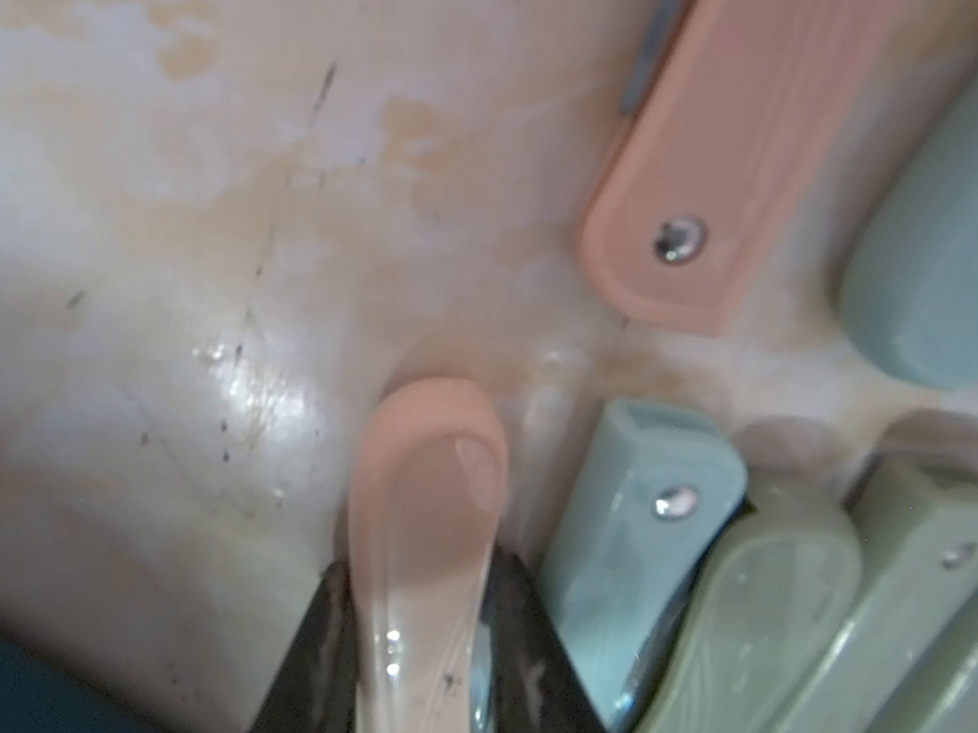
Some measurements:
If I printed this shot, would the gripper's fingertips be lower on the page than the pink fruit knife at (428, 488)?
Yes.

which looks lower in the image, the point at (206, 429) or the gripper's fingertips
The gripper's fingertips.

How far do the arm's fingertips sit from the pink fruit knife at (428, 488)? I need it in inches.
1.1in.

